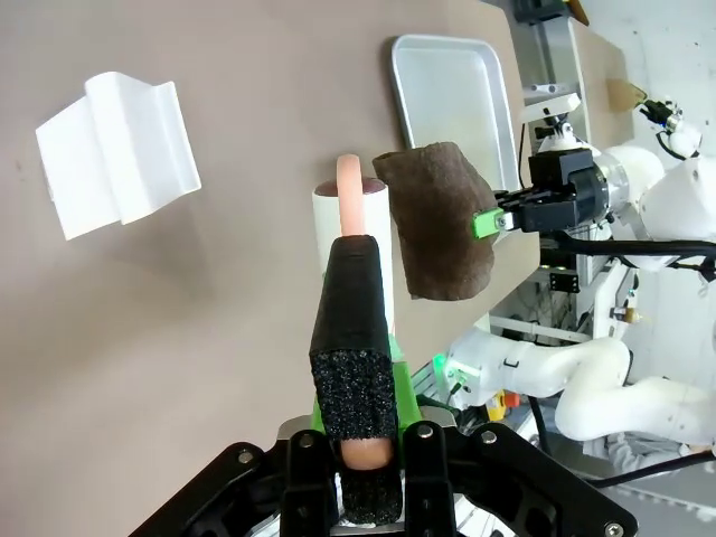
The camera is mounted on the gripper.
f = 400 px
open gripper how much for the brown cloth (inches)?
3.9 inches

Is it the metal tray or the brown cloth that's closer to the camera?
the brown cloth

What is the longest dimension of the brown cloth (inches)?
6.1 inches

